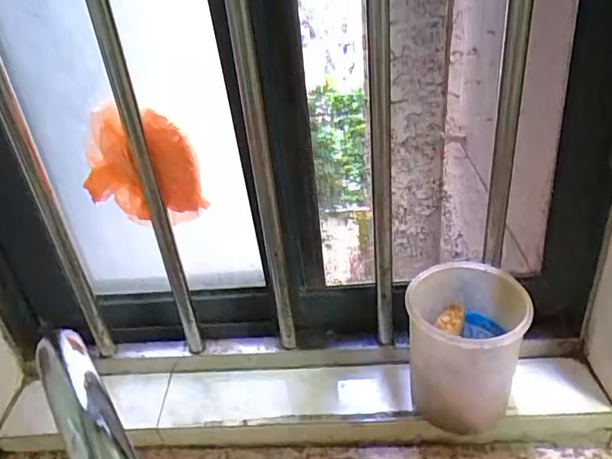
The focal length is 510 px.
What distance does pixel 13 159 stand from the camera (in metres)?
0.472

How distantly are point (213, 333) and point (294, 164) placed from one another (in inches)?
9.26

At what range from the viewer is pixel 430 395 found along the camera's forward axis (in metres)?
0.449

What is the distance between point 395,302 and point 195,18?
334 millimetres

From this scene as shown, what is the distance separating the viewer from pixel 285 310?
1.713 ft

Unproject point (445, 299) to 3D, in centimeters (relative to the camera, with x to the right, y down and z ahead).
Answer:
(13.2, 6.7, 48.3)

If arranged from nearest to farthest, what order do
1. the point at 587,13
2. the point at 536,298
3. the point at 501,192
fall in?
the point at 587,13 → the point at 501,192 → the point at 536,298

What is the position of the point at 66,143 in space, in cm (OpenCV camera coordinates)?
(-24.2, -8.7, 51.6)

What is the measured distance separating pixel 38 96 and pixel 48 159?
72 mm

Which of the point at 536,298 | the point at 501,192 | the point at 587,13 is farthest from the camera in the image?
the point at 536,298

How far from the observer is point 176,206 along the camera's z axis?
0.472m

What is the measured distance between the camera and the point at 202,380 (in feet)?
1.809

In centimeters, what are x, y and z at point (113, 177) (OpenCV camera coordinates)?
(-16.6, -4.5, 44.1)

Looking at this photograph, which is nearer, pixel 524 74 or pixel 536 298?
pixel 524 74

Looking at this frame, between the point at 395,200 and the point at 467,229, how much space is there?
8.4 cm

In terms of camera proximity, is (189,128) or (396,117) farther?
(189,128)

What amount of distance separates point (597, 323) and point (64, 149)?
56.4 cm

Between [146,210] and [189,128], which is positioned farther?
[189,128]

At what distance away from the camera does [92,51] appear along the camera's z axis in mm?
435

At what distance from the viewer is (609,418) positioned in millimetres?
480

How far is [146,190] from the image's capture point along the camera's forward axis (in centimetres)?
45.6

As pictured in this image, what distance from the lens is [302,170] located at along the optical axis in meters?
0.478

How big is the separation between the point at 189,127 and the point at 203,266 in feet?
0.518
